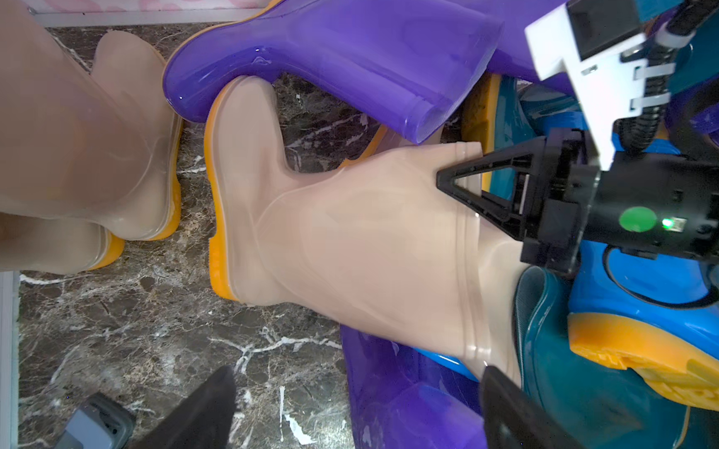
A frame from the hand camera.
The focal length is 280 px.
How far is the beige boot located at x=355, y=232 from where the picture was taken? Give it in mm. 254 mm
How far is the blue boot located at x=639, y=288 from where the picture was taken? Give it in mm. 248 mm
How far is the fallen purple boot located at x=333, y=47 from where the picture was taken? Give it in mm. 308 mm
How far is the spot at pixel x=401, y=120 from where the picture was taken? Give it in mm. 271 mm
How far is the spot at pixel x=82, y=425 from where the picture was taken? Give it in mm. 269 mm
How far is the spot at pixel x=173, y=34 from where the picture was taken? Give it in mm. 379 mm
